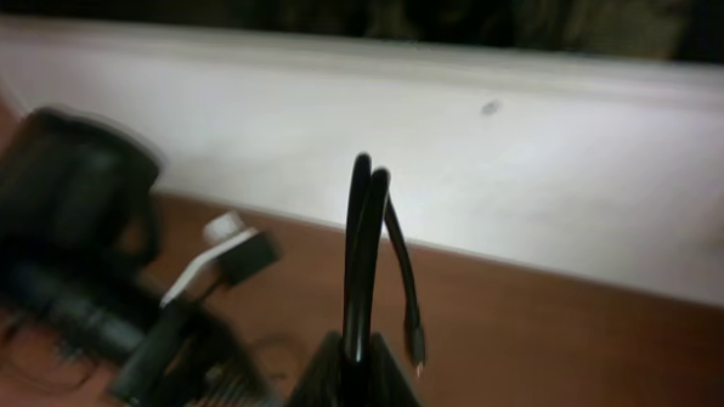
How far back from the lens is the point at (321, 30)?
Answer:
~64.4 centimeters
Report the depth value at the point at (422, 204).
Answer:
~74.9 centimeters
Identify whichever of the point at (335, 179) and the point at (467, 129) lies farther from the camera.
Answer:
the point at (335, 179)
Which one is more in the foreground, the point at (712, 102) or the point at (90, 20)?
Answer:
the point at (712, 102)
